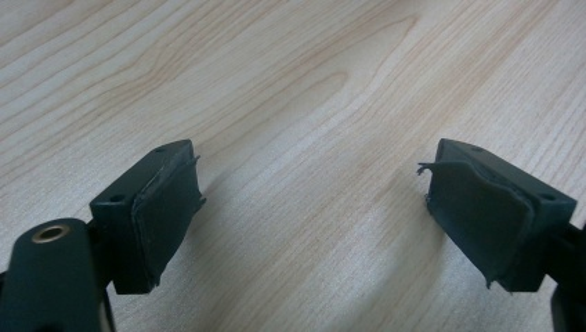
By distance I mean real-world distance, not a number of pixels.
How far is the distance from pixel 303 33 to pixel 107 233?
0.11 metres

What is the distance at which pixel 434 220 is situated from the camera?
10.1 cm

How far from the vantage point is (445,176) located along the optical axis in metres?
0.09

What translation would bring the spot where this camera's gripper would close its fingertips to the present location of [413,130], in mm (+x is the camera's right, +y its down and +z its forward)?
(36, -16, 3)

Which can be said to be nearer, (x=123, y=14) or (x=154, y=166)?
(x=154, y=166)

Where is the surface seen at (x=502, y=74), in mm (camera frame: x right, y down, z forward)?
(88, -39, 125)

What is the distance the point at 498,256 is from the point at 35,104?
165mm

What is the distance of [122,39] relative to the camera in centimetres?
13.2

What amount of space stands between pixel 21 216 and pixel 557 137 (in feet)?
0.64

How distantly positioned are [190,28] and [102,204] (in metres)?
0.10

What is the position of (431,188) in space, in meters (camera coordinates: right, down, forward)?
(0.044, 0.007, 0.094)

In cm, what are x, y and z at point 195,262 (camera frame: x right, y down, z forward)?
(-3.1, 3.1, 9.6)

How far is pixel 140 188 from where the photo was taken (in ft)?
0.22

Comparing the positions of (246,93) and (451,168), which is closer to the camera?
(451,168)

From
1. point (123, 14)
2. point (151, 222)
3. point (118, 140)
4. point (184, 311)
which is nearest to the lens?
point (151, 222)

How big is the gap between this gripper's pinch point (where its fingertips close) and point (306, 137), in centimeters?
1.4

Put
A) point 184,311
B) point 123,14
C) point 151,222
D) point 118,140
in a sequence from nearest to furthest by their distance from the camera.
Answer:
point 151,222 → point 184,311 → point 118,140 → point 123,14

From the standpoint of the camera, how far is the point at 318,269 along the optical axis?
3.75 inches

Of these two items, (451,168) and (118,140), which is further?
(118,140)

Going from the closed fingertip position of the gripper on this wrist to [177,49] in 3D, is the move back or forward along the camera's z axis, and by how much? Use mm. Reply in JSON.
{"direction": "forward", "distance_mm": 18}

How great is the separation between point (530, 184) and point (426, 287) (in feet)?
0.14

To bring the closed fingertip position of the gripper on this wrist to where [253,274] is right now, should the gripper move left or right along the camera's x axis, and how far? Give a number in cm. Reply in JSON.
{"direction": "left", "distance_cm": 2.2}

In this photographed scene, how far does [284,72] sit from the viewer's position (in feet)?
0.41

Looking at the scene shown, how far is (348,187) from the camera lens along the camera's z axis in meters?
0.11

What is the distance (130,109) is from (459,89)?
0.435ft

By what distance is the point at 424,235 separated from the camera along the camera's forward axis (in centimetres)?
9.9

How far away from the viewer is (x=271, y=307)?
0.298 feet
